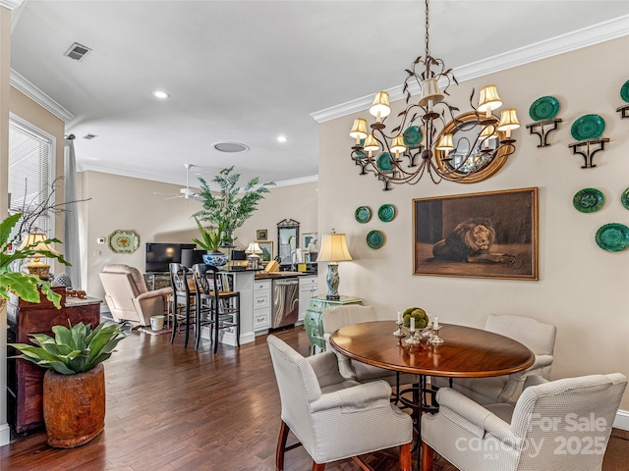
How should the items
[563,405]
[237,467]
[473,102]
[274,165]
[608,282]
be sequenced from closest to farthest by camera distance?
[563,405] → [237,467] → [608,282] → [473,102] → [274,165]

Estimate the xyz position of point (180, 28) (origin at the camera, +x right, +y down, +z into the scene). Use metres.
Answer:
(-1.02, -1.57, 2.60)

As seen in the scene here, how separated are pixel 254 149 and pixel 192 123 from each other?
1.35 m

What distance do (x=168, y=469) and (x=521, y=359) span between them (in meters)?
2.14

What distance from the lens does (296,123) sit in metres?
4.55

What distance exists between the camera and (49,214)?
13.5ft

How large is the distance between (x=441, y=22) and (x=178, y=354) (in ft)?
14.6

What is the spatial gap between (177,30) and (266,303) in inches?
151

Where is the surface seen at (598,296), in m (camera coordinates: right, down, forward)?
(2.18, 0.47, 2.63)

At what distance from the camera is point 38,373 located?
2.48 m

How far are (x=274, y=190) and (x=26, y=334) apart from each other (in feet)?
20.9

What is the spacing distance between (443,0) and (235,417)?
11.3 feet

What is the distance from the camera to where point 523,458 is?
1390mm

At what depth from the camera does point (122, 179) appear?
731cm

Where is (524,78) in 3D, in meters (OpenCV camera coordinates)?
(1.84, -1.37, 2.99)

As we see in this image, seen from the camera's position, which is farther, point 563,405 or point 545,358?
point 545,358

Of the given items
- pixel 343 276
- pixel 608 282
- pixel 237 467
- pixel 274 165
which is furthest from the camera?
pixel 274 165

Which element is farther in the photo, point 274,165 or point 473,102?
point 274,165

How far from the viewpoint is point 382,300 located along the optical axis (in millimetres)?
3744

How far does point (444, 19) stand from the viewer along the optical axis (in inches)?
100

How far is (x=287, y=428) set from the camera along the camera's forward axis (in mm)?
2084

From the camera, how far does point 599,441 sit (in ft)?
4.73

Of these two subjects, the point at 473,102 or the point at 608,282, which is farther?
the point at 473,102
